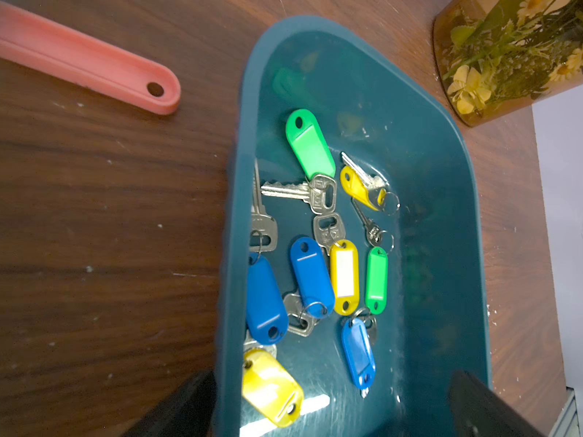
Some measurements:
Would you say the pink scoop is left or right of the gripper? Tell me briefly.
I'd say left.
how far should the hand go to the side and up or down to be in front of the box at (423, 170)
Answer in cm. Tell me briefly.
Adjust 7.4 cm to the right and 4.5 cm up.
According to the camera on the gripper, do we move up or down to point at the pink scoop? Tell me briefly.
Shift up.
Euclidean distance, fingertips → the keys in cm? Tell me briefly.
It's 6.8 cm.
